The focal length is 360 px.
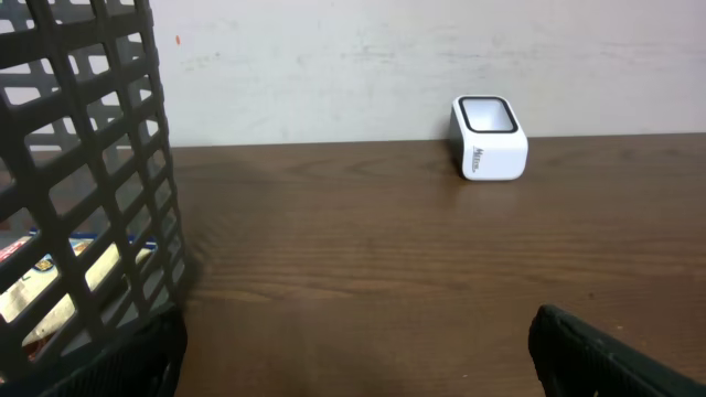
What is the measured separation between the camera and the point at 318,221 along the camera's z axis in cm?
41.6

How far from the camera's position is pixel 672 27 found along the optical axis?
21.83 inches

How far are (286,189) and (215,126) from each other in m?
0.202

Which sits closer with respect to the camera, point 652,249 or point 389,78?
point 652,249

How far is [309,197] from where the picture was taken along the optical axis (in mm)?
458

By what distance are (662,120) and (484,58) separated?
1.214 feet

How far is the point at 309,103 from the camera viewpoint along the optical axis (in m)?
0.571

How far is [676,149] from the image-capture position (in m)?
0.589

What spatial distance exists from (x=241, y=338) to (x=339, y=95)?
1.316 ft

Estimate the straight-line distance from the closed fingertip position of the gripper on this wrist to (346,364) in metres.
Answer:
0.190

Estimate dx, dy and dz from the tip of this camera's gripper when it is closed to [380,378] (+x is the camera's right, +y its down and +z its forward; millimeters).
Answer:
(19, 94, 158)

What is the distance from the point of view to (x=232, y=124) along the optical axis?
583 mm

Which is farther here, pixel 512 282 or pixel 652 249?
pixel 652 249

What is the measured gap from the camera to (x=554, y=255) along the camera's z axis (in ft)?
1.194

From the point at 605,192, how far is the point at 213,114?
0.581m

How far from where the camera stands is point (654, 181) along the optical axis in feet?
1.616

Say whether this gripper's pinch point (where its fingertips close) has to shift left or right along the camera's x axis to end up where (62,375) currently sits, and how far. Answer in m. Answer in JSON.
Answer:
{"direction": "left", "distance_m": 0.050}

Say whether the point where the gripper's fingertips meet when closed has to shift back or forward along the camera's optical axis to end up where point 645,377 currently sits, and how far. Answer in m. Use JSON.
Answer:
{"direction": "back", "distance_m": 0.037}

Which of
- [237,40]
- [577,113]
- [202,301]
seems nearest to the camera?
[202,301]

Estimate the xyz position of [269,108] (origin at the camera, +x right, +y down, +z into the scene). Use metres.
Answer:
(-0.136, -0.145, 0.573)

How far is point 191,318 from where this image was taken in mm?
298

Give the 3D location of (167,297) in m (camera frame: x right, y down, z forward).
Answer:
(-0.153, 0.080, 0.290)

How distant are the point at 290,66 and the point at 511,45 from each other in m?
0.340

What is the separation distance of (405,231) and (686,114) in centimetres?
61.7

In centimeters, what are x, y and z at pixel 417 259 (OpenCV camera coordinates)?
(6.3, 6.1, 36.0)

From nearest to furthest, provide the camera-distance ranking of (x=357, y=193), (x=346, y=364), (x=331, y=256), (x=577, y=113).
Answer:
(x=346, y=364), (x=331, y=256), (x=357, y=193), (x=577, y=113)
